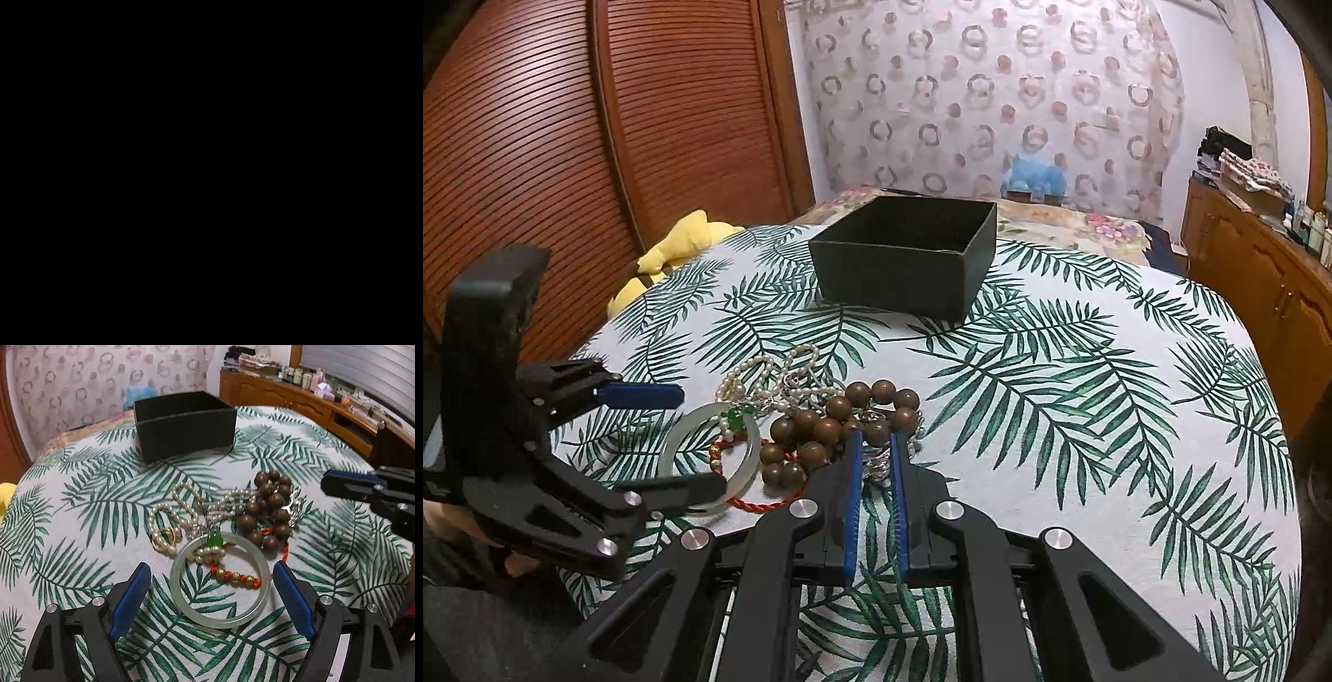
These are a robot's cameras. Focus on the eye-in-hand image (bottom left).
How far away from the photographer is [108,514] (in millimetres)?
165

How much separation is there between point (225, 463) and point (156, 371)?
2048mm

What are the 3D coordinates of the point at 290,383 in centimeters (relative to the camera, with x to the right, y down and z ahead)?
(79.1, -126.0, 128.1)

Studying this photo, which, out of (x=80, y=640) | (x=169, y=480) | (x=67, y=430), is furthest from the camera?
(x=67, y=430)

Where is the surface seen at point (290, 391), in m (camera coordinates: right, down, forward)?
(0.651, -0.981, 1.091)

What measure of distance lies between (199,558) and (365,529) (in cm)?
19.8

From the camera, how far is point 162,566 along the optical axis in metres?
0.13

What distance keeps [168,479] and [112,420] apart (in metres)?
1.30

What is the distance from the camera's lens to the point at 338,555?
0.14 meters

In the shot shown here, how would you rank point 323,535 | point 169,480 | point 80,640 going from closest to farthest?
point 80,640, point 323,535, point 169,480

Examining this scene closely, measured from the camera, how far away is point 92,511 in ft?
0.55

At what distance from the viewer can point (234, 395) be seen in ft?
5.72

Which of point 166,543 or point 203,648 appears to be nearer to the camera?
point 203,648

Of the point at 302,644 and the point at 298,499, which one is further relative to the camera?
the point at 298,499

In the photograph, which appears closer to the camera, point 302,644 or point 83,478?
point 302,644

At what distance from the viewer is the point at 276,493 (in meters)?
0.15

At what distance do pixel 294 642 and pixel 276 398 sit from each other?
1679 millimetres

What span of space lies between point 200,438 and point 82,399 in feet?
6.69

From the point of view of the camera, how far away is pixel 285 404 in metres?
1.20

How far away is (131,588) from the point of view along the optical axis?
8.7 cm

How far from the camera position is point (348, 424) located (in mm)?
871

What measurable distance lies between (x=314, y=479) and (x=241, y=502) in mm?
119

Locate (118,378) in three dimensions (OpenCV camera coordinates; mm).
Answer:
(-954, -1441, 1355)
